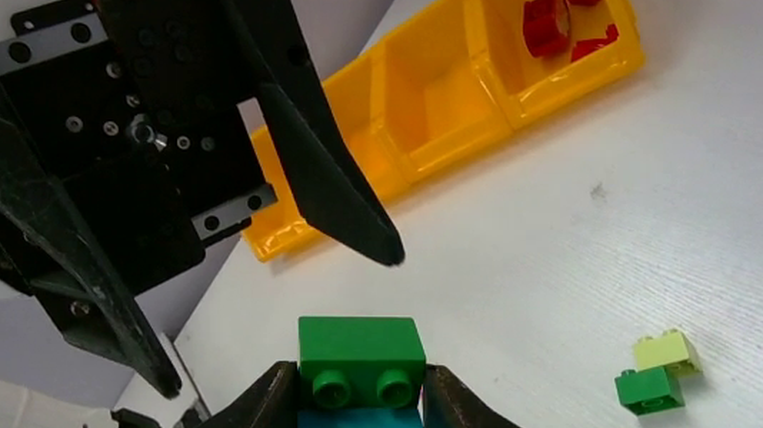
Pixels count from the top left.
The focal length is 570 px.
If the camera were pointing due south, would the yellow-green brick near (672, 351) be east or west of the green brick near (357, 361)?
West.
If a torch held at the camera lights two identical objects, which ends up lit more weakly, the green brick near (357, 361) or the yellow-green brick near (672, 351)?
The yellow-green brick.
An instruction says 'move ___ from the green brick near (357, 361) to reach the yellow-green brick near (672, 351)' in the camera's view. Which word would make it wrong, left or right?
Left.
